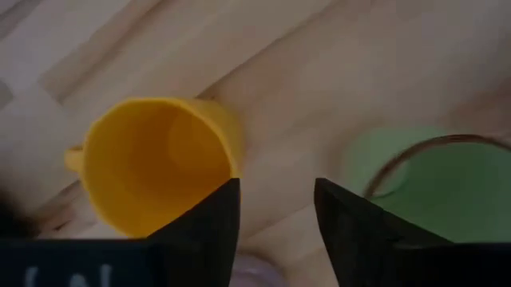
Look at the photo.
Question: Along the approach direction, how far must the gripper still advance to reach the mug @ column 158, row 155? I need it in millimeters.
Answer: Approx. 98mm.

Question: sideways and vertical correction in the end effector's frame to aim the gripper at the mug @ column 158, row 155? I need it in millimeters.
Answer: Left: 91mm, down: 24mm.

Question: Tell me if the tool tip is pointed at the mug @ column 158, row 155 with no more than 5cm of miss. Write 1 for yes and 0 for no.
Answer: 0

